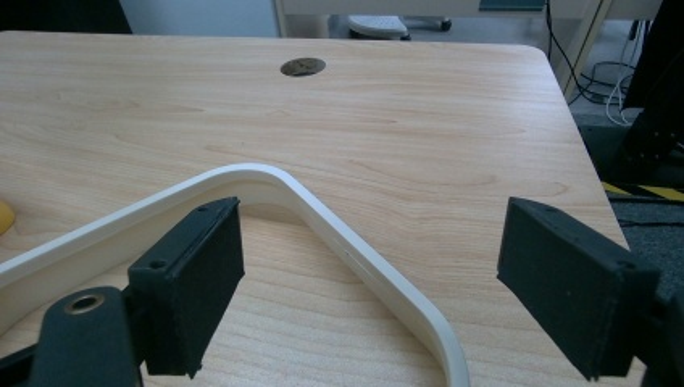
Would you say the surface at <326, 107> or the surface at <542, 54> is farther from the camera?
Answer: Depth comparison of the surface at <326, 107> and the surface at <542, 54>: the farther is the surface at <542, 54>.
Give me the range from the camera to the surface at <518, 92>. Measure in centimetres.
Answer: The distance from the camera to the surface at <518, 92> is 30.9 centimeters.
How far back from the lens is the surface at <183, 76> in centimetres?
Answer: The depth of the surface at <183, 76> is 38.1 centimeters.
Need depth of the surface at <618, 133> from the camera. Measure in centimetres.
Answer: The estimated depth of the surface at <618, 133> from the camera is 121.1 centimeters.
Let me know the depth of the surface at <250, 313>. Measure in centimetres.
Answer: Along the camera's viewing axis, the surface at <250, 313> is 17.1 centimeters out.
